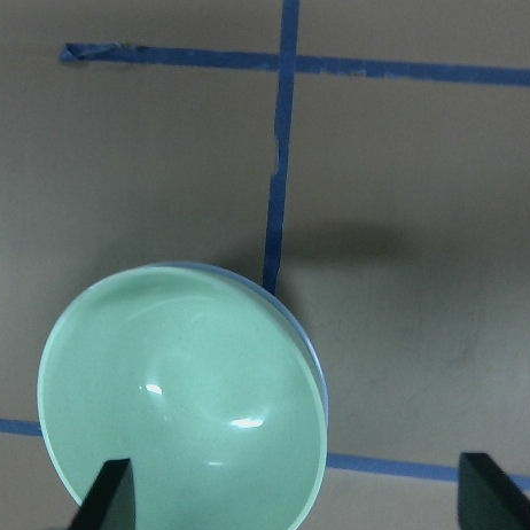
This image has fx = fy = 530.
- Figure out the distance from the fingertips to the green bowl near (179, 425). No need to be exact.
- around 18 cm
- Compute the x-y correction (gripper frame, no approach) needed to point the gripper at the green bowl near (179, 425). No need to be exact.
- 6 cm left and 5 cm down
